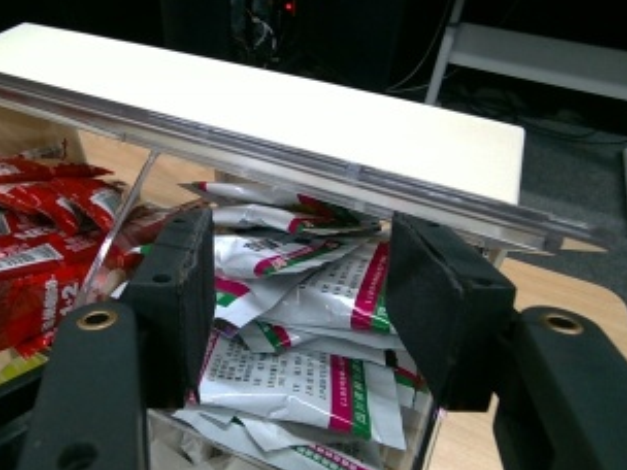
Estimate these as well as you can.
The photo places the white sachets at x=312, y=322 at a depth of 163 millimetres.
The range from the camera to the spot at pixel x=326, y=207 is 186 millimetres.
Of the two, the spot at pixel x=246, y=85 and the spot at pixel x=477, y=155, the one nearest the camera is the spot at pixel x=477, y=155.
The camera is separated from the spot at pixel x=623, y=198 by 1596 millimetres.
